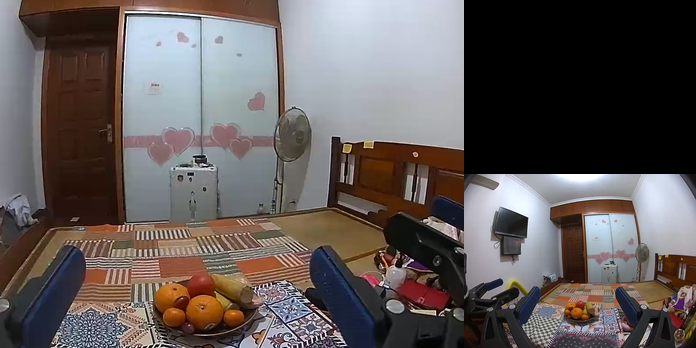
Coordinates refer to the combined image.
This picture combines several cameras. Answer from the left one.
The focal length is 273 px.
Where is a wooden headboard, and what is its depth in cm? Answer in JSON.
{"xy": [415, 176], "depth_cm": 114.0}
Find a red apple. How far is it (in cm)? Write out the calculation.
Position in the image: (201, 284)
Endpoints: (186, 286), (215, 282)
Size in the image = √((215 − 186)² + (286 − 282)²) = 29 px
Actual size ≈ 5.1 cm
Distance = focal length × actual size ÷ size in the image = 273 × 5.1 ÷ 29 = 48.0 cm
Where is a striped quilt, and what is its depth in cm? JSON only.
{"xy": [197, 247], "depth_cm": 123.3}
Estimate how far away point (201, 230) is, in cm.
146.6
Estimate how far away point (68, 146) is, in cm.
270.4
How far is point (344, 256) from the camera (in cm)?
104.5
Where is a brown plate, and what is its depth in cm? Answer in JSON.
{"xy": [248, 319], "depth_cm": 40.8}
